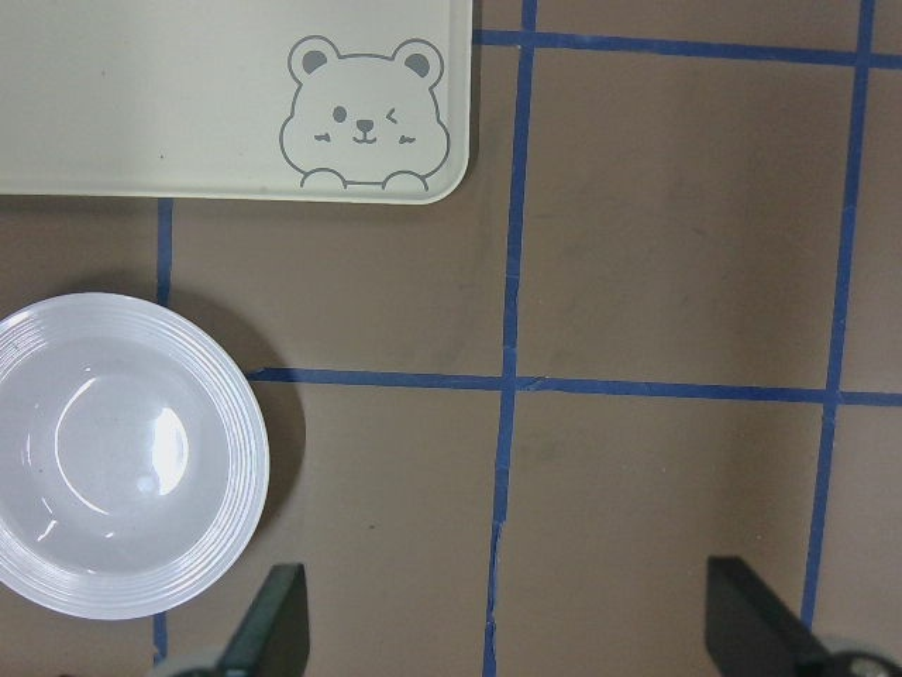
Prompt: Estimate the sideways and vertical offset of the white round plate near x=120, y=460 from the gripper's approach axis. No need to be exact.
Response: Left: 25 cm and down: 6 cm

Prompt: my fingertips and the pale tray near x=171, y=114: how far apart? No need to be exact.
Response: ~41 cm

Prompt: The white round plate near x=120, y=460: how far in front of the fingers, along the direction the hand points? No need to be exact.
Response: ~30 cm

